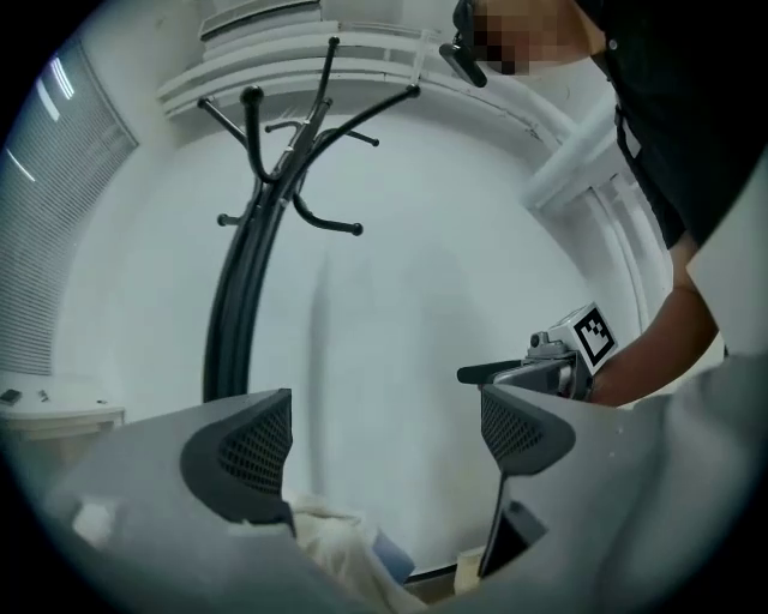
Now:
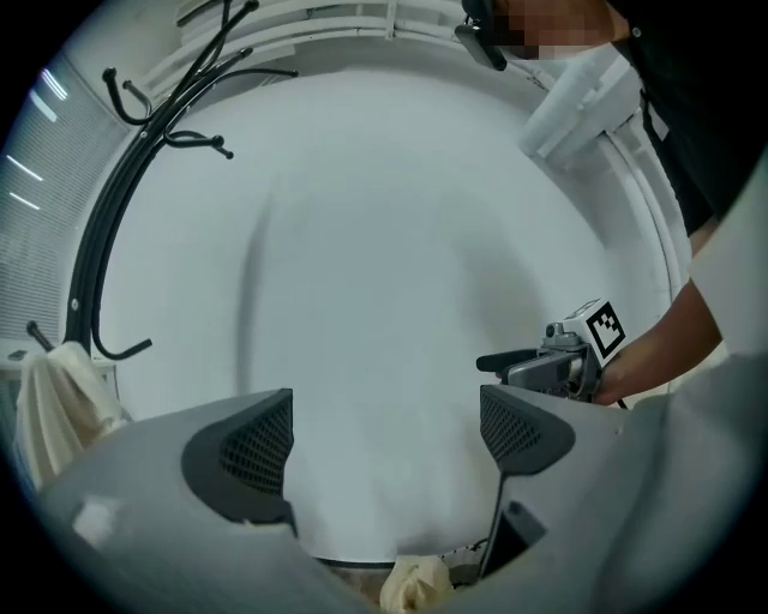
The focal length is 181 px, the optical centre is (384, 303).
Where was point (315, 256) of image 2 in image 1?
[384, 311]
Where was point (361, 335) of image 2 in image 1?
[428, 373]
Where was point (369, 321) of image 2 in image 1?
[432, 363]
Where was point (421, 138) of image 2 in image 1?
[450, 201]
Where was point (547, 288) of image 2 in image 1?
[545, 322]
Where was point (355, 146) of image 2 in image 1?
[400, 207]
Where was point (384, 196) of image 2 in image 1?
[431, 258]
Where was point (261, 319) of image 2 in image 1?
[338, 368]
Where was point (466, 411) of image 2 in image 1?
hidden
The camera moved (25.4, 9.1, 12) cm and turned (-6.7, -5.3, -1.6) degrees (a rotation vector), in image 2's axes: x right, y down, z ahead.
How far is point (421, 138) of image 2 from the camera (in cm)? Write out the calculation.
Match in image 1: (450, 201)
Lens distortion: too large to triangulate
Estimated depth ≈ 57.6 cm
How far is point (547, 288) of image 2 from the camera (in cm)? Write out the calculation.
Match in image 1: (545, 322)
Lens distortion: too large to triangulate
Estimated depth ≈ 51.6 cm
